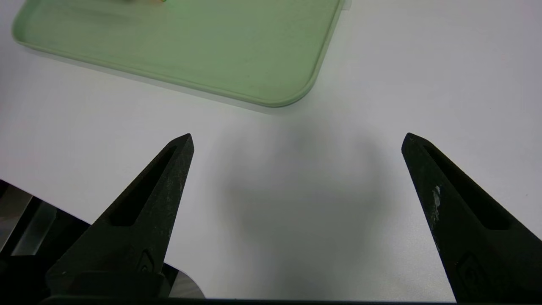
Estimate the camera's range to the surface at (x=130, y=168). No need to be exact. 24 cm.
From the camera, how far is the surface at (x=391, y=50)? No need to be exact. 22 cm.
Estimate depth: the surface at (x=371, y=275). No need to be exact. 18 cm.
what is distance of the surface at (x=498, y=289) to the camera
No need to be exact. 6 cm.
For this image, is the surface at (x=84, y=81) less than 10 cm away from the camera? No.
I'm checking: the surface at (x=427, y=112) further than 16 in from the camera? No.
